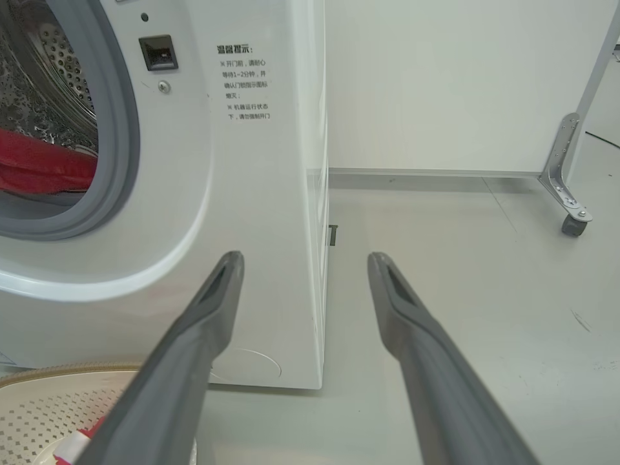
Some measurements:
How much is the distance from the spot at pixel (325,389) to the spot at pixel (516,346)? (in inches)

12.5 inches

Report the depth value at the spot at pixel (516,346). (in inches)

20.0 inches

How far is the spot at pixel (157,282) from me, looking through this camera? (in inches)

12.4 inches

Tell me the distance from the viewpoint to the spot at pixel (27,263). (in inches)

13.2 inches

